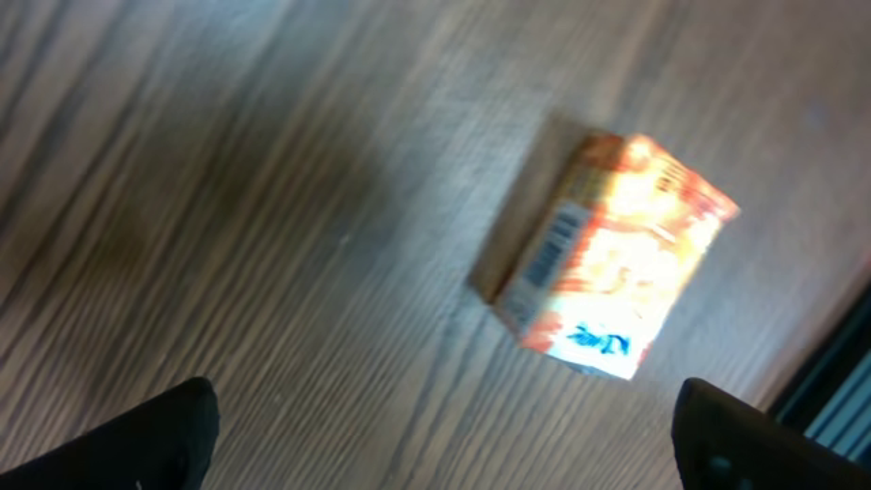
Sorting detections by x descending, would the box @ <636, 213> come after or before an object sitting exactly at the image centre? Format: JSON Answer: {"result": "before"}
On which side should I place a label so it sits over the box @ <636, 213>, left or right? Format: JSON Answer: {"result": "right"}
